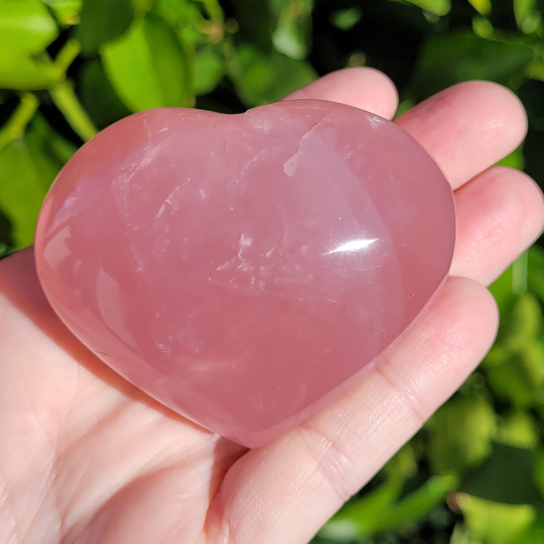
[request] Tell me if the pink crystal heart near <244, 256> is wider than 4 cm. Reply YES or NO.
[reply] YES.
[request] To pick up the plant stem near <73, 110>, how wide is it across? I need it in centimetres. Digits only.
[reply] 0.5
[request] Is the plant stem near <73, 110> or the pink crystal heart near <244, 256> the nearer one?
[reply] pink crystal heart
[request] What's the range from the camera to the green leaf near <386, 513>? I need it in centimetres. Digits only.
[reply] 22.8
[request] How long would a straight line from the plant stem near <73, 110> to the pink crystal heart near <244, 256> be? I need it in centimetres. Digits only.
[reply] 6.6
